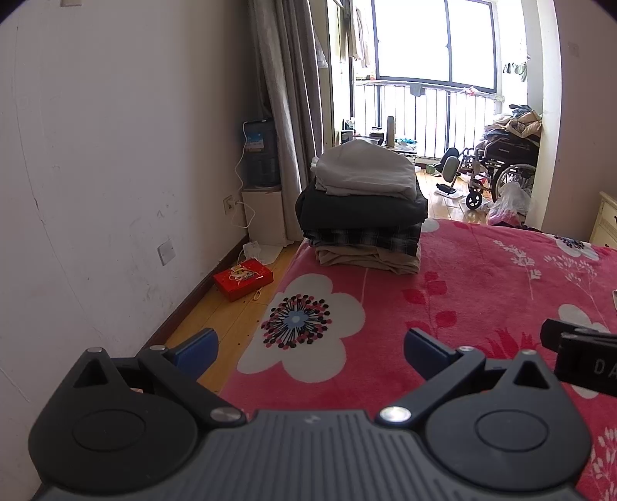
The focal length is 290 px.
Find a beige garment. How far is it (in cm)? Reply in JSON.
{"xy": [367, 256], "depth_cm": 61.5}
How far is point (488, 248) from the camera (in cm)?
67.1
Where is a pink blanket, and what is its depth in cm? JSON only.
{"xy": [326, 345], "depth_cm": 45.1}
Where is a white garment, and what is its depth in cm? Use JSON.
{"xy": [356, 167], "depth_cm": 61.4}
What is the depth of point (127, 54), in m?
0.646
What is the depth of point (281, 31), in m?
1.236
